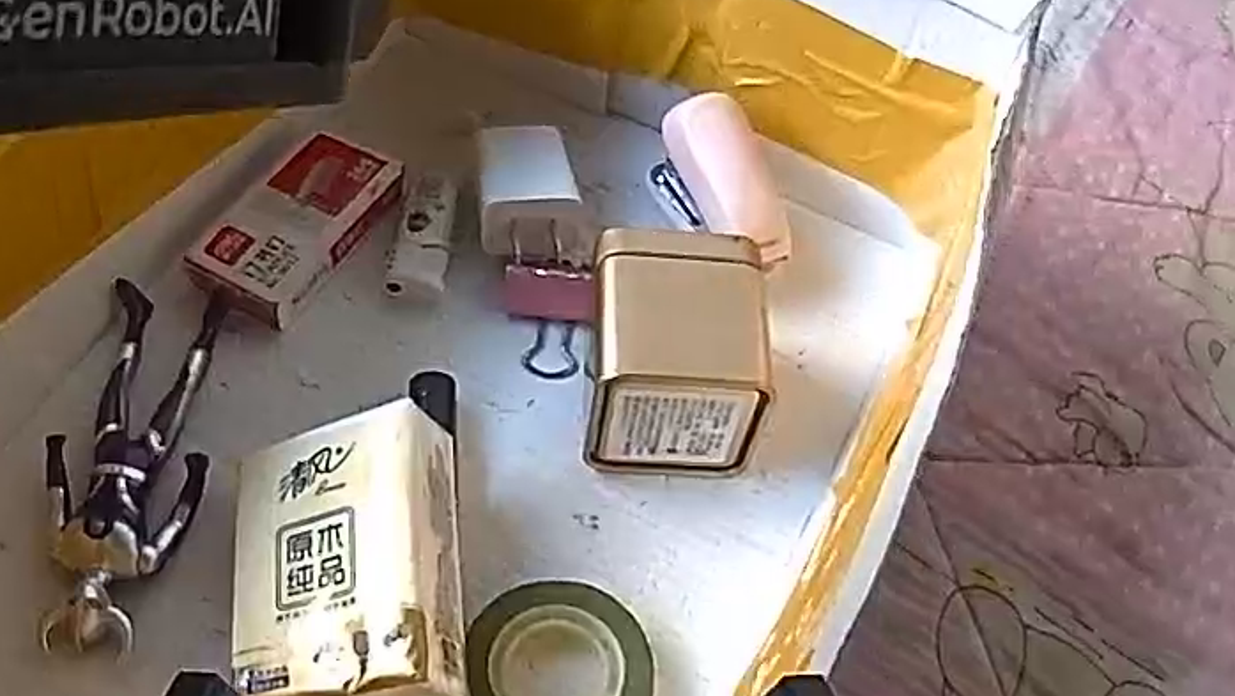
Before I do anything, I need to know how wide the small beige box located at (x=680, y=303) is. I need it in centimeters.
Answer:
4.5 centimeters
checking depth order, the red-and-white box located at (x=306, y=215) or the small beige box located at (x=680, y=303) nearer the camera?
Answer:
the small beige box
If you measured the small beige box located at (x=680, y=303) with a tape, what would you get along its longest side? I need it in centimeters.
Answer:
6.5 centimeters
